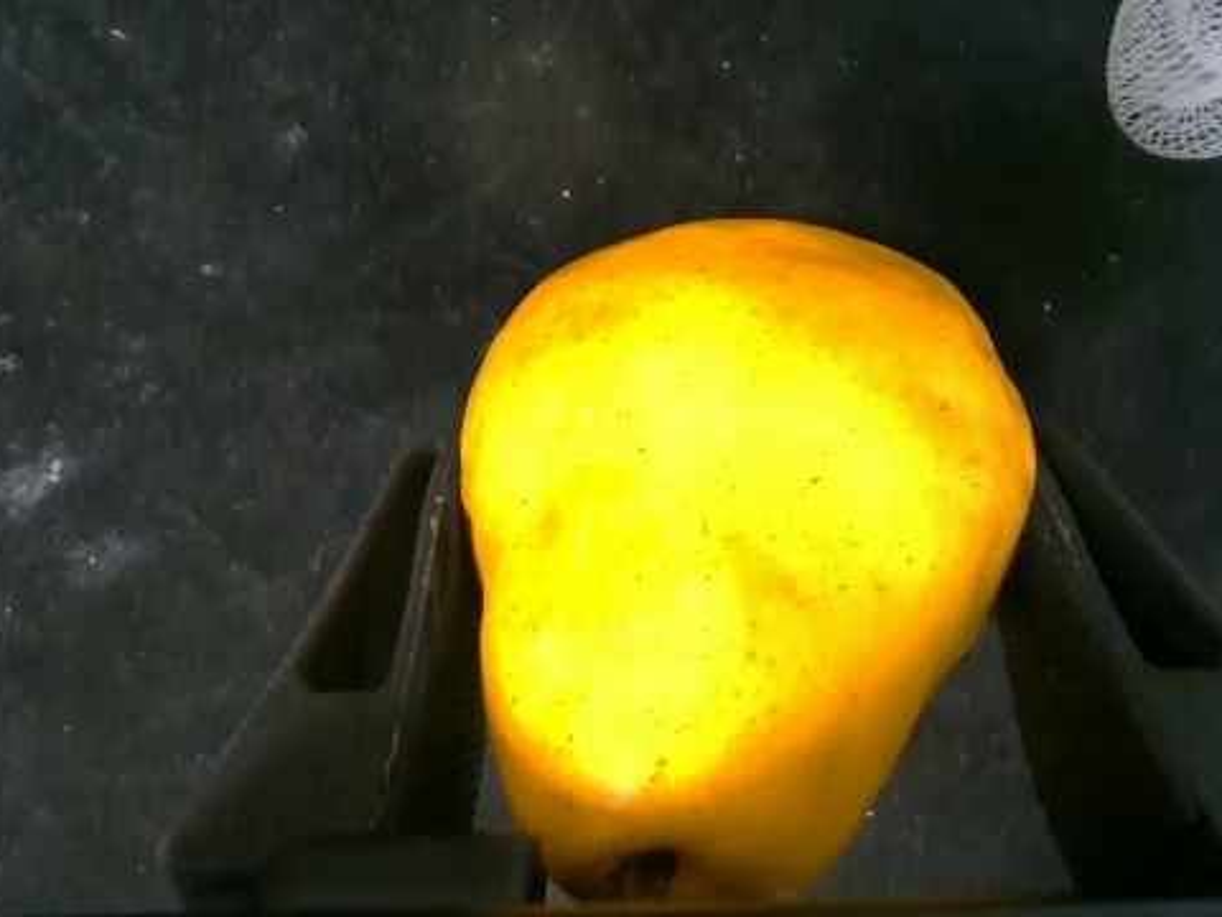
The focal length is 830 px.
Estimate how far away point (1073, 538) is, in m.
0.090
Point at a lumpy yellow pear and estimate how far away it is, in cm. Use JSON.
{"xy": [739, 546], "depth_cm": 7.2}
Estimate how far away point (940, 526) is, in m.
0.078
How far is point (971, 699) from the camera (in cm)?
16.2
